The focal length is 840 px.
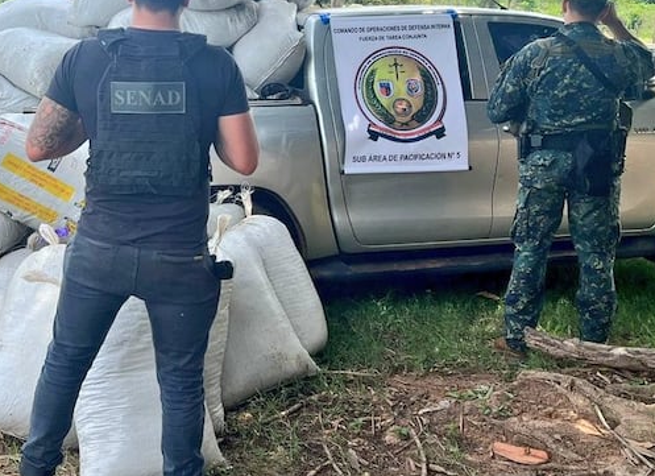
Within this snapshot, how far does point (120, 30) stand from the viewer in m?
2.48

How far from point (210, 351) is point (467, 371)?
1411 mm

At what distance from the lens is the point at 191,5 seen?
4.76 meters

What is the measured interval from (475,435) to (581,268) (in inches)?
48.5

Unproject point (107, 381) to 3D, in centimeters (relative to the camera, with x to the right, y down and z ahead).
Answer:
(-77, 50, 296)

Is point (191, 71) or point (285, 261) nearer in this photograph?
point (191, 71)

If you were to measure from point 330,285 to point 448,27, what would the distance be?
1.67 m

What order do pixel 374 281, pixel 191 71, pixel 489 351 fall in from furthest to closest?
pixel 374 281, pixel 489 351, pixel 191 71

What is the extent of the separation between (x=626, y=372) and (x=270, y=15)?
2740mm

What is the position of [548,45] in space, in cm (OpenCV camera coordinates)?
(104, -90, 396)

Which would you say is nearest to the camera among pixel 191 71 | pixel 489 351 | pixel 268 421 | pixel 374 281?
pixel 191 71

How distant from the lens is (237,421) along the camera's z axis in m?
3.53

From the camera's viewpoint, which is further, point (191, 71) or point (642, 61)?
point (642, 61)

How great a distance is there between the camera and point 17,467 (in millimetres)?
3167

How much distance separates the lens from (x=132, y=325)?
299 cm

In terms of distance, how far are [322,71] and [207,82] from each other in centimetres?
207

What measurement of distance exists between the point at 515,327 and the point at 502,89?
118cm

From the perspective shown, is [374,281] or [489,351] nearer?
[489,351]

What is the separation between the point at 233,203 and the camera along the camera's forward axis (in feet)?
13.6

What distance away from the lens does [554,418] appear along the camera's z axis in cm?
346

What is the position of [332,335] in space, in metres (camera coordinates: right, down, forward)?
(0.03, 0.51, 4.42)

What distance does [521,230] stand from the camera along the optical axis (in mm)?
4157

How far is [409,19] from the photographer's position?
14.9ft
